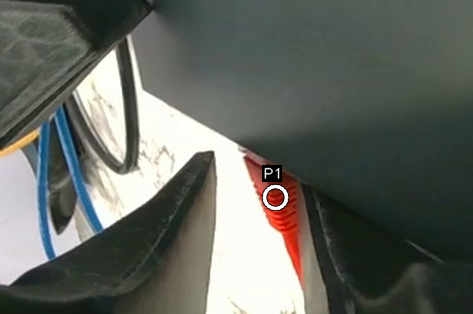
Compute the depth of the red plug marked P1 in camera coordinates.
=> 5.8 inches
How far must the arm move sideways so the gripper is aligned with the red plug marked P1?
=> right by 0.2 inches
